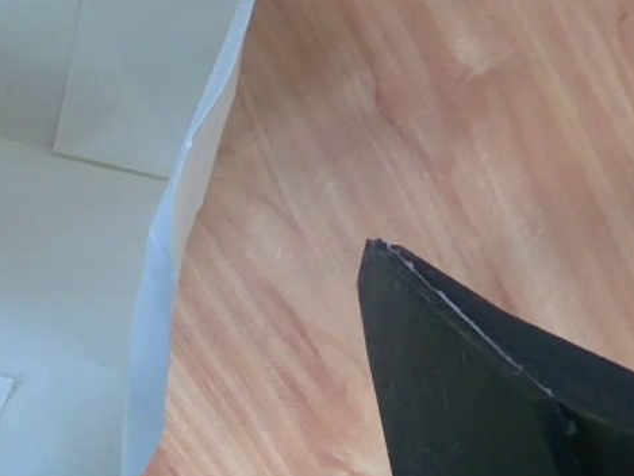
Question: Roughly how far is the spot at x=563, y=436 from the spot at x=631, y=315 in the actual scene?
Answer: About 38.5 centimeters.

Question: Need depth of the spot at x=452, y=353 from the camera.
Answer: About 10.8 centimeters.

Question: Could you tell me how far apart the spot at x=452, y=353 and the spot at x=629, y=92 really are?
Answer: About 34.0 centimeters.

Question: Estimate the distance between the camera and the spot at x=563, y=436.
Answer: About 8.1 centimeters.

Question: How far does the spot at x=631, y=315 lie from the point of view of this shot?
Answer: About 44.5 centimeters.

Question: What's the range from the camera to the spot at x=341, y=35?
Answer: About 39.7 centimeters.

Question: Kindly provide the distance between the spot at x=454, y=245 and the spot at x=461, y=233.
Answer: About 0.7 centimeters.

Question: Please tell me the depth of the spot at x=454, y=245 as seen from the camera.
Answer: About 42.8 centimeters.

